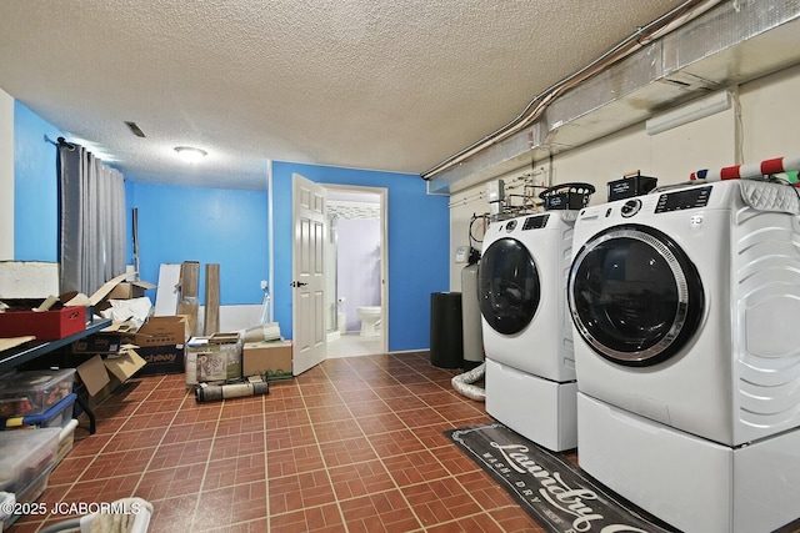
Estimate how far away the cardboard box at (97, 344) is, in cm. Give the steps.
Opposite edges: (73, 344), (122, 342)
Actual size ≈ 37.0 cm
Apparent size = √((122 − 73)² + (344 − 342)²) = 49 px
Focal length ≈ 360 px
Distance = focal length × actual size ÷ apparent size = 360 × 37.0 ÷ 49 = 271.8 cm
